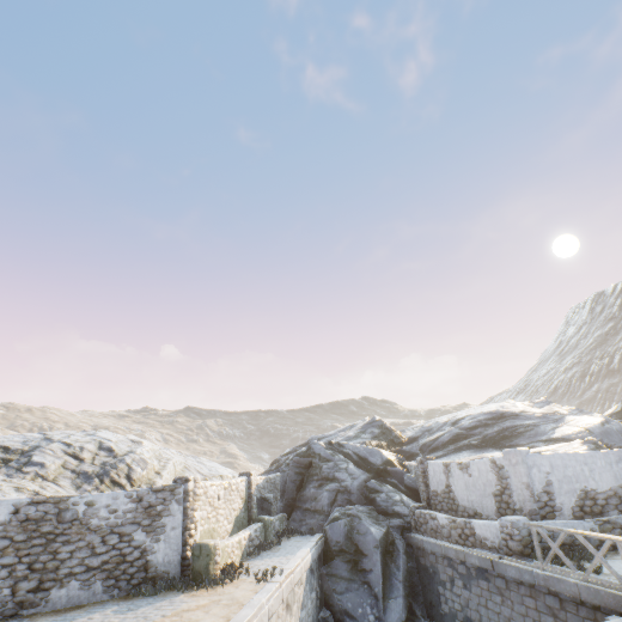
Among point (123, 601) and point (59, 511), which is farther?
point (59, 511)

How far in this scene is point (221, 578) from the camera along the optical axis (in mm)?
11522

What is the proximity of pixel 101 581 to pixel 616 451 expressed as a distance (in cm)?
1731

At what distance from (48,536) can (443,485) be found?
14.6 m

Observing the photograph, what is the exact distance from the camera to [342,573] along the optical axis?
51.4ft

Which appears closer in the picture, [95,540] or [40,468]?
[95,540]

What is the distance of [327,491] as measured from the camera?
19081mm

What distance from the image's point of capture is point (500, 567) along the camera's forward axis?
11.1 meters

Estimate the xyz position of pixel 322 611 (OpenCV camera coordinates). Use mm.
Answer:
(490, 12497, 14907)

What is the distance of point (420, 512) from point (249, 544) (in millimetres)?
7502

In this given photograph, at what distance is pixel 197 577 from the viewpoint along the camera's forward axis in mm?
11358

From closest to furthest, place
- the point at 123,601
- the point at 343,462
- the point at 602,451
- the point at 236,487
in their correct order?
1. the point at 123,601
2. the point at 602,451
3. the point at 236,487
4. the point at 343,462

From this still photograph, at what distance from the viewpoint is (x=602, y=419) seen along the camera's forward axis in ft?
79.5

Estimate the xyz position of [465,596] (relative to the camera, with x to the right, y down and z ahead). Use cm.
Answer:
(543, 1005, 1254)

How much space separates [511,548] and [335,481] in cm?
986

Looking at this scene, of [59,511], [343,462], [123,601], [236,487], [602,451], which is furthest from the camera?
[343,462]

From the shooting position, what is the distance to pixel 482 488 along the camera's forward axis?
13904 millimetres

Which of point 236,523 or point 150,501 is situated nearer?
point 150,501

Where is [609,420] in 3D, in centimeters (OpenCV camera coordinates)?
(1981, 741, 2436)

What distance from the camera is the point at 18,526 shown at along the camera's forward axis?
10.6 meters

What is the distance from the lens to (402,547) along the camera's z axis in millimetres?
16119

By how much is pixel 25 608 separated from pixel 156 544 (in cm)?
337

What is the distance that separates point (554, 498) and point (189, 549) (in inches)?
478
